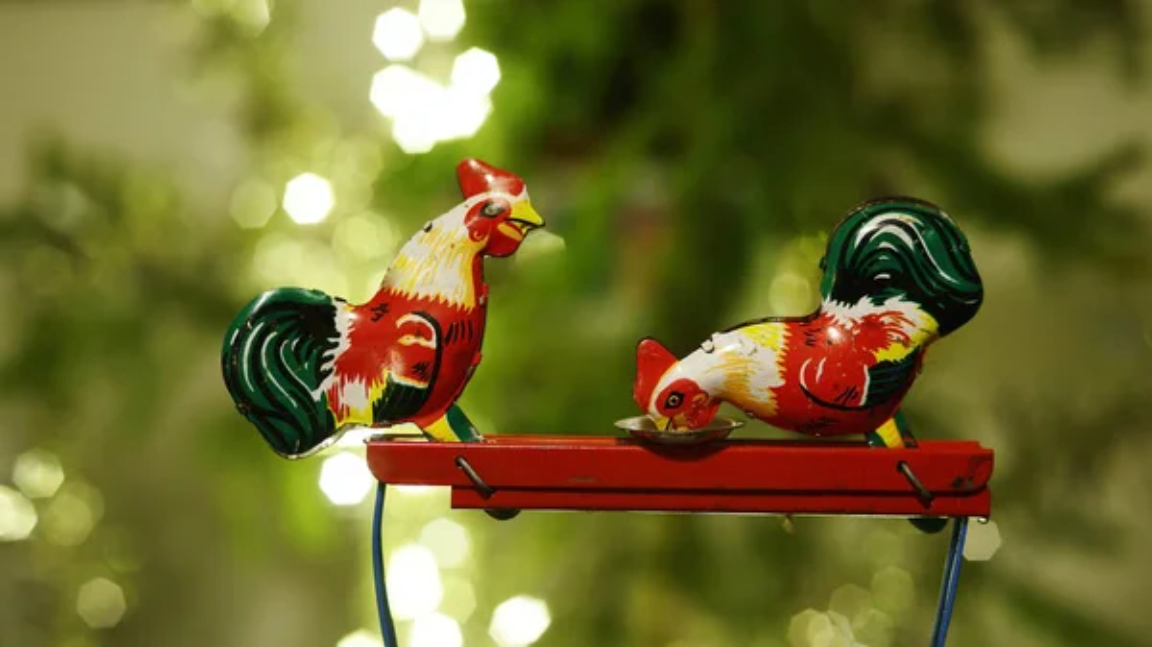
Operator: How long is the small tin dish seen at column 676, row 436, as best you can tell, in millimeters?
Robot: 23
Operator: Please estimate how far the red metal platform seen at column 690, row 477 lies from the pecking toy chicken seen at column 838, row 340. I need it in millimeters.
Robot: 37
